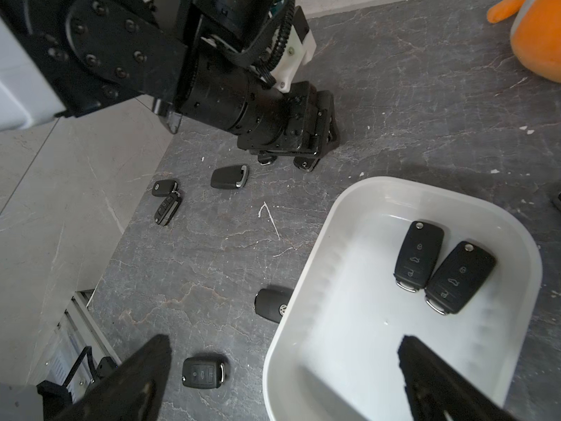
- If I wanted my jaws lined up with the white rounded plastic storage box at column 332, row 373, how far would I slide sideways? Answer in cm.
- Right: 5 centimetres.
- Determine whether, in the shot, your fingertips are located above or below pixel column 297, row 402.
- Above.
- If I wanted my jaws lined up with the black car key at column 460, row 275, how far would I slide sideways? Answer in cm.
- Right: 16 centimetres.
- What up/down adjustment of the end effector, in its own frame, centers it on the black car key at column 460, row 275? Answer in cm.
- Down: 6 centimetres.
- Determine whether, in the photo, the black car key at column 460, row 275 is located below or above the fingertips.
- Above.
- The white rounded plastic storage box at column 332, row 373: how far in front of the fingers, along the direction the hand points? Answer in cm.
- ~9 centimetres.
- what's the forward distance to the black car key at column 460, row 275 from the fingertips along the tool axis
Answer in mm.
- ~110 millimetres.
